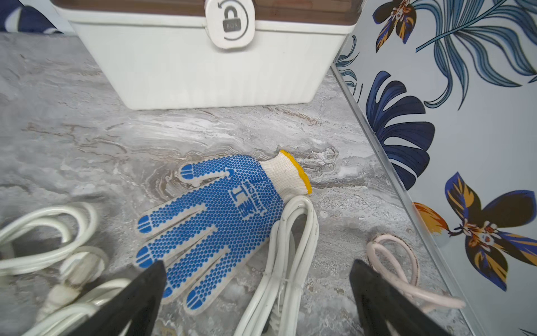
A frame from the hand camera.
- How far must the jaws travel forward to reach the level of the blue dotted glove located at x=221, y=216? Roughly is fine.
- About 12 centimetres, forward only.
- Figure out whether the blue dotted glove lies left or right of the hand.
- It's left for the blue dotted glove.
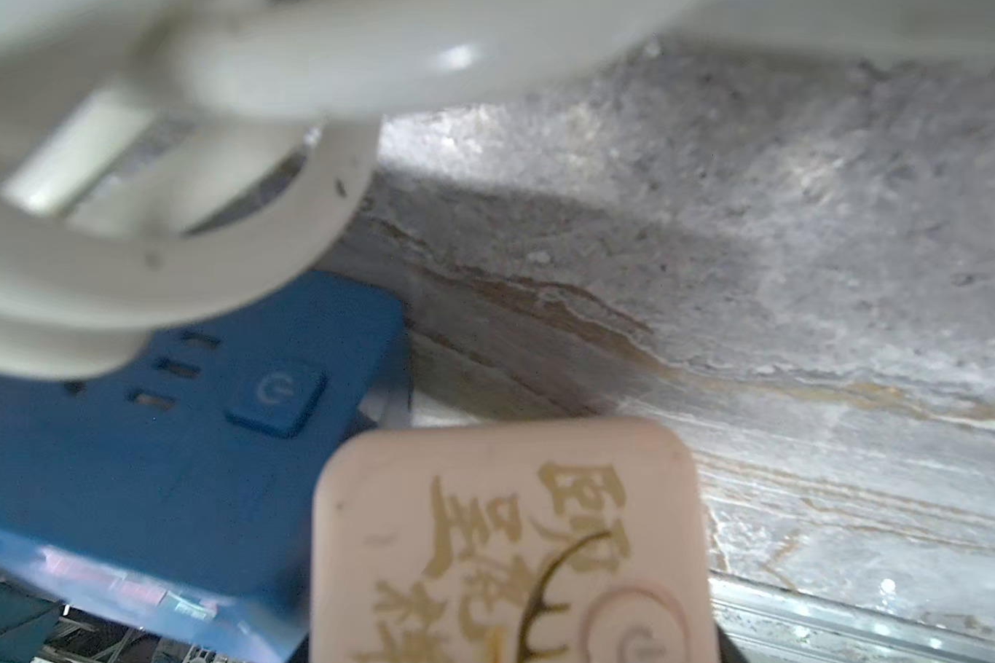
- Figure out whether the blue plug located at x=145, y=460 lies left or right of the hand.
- It's left for the blue plug located at x=145, y=460.
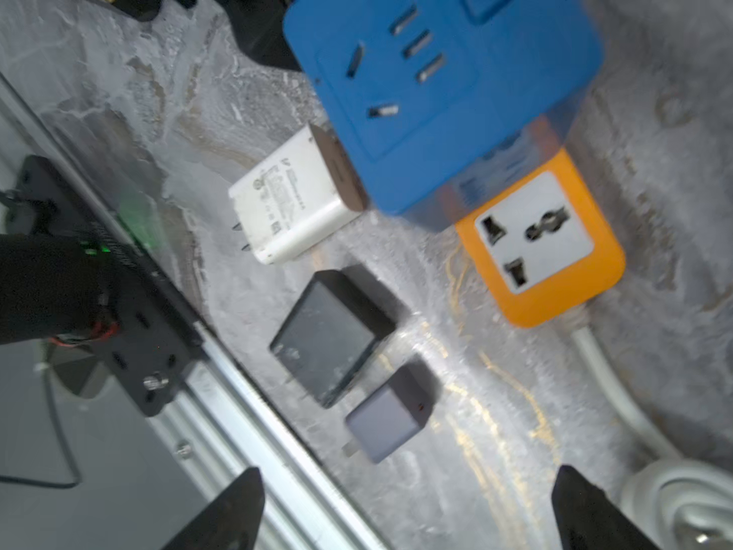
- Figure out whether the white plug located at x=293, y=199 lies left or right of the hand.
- It's left for the white plug located at x=293, y=199.
